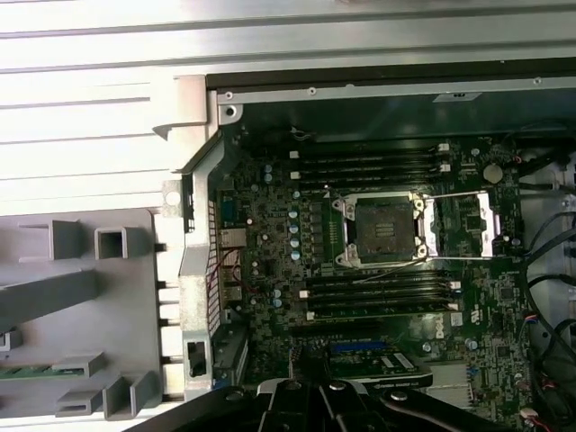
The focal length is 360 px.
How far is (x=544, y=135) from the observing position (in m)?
0.375

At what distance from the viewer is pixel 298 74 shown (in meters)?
0.212

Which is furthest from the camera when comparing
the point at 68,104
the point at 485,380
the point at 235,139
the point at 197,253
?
the point at 68,104

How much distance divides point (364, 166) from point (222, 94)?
19.0cm

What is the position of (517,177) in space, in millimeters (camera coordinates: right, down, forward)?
(237, -44, 364)

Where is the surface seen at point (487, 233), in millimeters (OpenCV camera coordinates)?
(176, 11, 311)

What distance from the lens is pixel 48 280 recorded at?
29.9 cm

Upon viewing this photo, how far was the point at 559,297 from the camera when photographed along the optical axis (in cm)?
37.3

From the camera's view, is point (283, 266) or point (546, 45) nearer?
point (283, 266)

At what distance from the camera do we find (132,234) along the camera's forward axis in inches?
13.72

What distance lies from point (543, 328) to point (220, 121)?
38.3 cm

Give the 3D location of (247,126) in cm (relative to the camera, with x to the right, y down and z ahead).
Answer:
(-3.2, -7.7, 29.0)

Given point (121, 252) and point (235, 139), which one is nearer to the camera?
point (235, 139)

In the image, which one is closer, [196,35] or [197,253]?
[197,253]

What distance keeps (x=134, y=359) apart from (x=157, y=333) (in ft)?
0.118

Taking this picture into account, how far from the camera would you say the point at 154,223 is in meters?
0.379

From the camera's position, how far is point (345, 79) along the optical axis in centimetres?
21.2

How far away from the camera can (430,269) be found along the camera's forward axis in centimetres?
35.9

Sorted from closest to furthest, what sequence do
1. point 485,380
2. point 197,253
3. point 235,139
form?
point 197,253, point 235,139, point 485,380

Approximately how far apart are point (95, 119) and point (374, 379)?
1.236ft

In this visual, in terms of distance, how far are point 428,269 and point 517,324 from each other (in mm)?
107

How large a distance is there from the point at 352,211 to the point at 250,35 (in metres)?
0.220

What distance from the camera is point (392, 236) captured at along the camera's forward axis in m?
0.358
